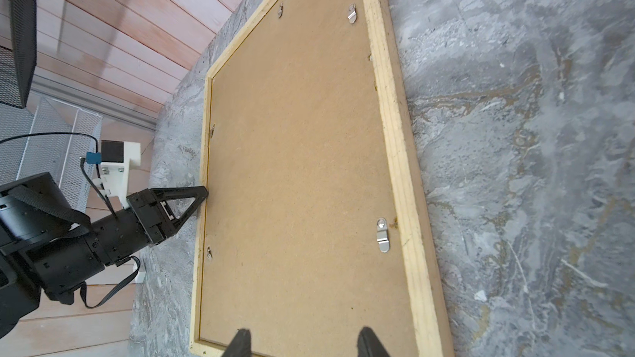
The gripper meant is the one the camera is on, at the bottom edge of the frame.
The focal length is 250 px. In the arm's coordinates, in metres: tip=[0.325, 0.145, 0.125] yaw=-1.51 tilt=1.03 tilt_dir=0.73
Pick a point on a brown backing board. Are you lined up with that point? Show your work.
Brown backing board: at (302, 280)
Where the gripper would land if it went straight down: (410, 313)
Error right in the picture ≈ -0.106 m
Error up in the picture ≈ 0.018 m
Picture right, in the arm's axes = (cos(yaw), sin(yaw)) = (cos(-1.51), sin(-1.51)) = (0.061, -0.998)
Picture up, in the arm's axes = (-sin(yaw), cos(yaw)) = (0.998, 0.061)
Move = error right × picture right + error up × picture up = -0.106 × (0.061, -0.998) + 0.018 × (0.998, 0.061) = (0.011, 0.107) m
Target = tip + move = (0.325, 0.145) + (0.011, 0.107) = (0.336, 0.252) m
Length of the move = √(0.011² + 0.107²) = 0.108 m
Lined up (within 0.02 m)? 0.108 ≥ 0.02, so no
